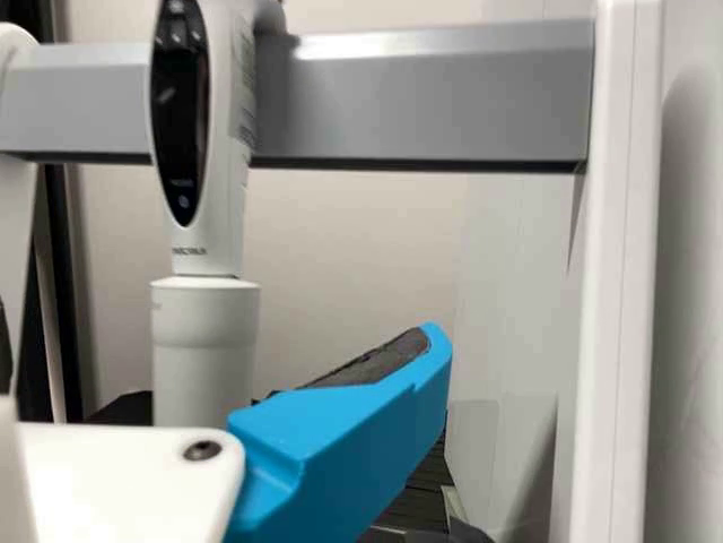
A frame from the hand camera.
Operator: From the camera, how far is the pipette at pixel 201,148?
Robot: 15.9 cm
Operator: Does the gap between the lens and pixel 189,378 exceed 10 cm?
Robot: yes
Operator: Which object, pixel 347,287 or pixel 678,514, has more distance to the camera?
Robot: pixel 347,287
